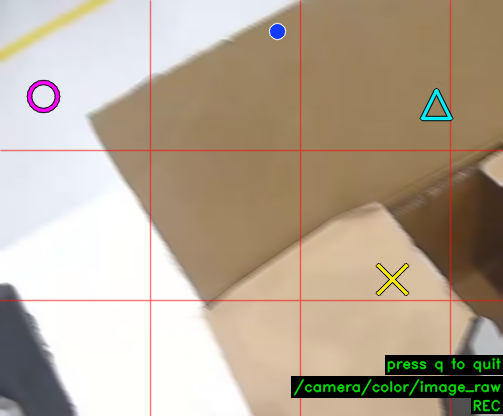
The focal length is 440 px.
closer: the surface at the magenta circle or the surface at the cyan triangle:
the surface at the cyan triangle
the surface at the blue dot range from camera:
23.1 cm
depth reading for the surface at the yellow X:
24.2 cm
